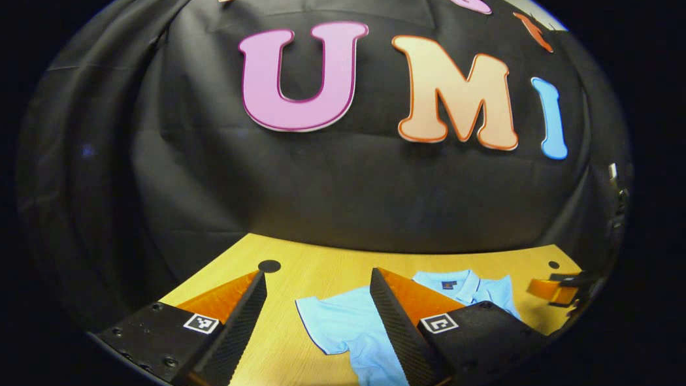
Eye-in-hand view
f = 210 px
What is the depth value of the surface at (x=168, y=83)? Answer in mm.
=> I'd say 371 mm.
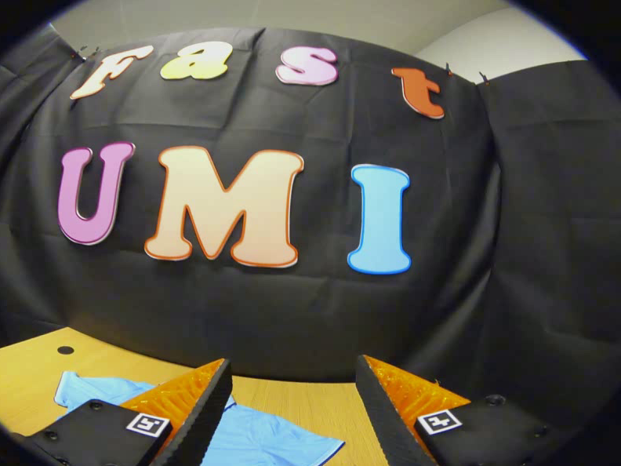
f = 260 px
What is the depth value of the surface at (x=308, y=238)? Answer in mm.
=> I'd say 572 mm.
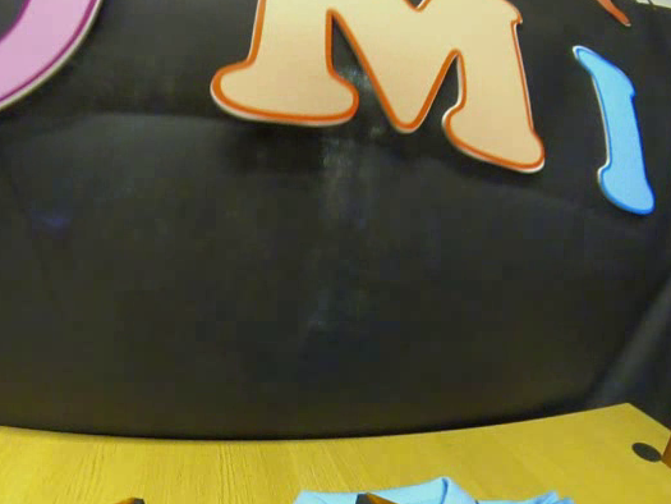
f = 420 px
What is the depth value of the surface at (x=404, y=138)? Answer in mm.
=> I'd say 325 mm.
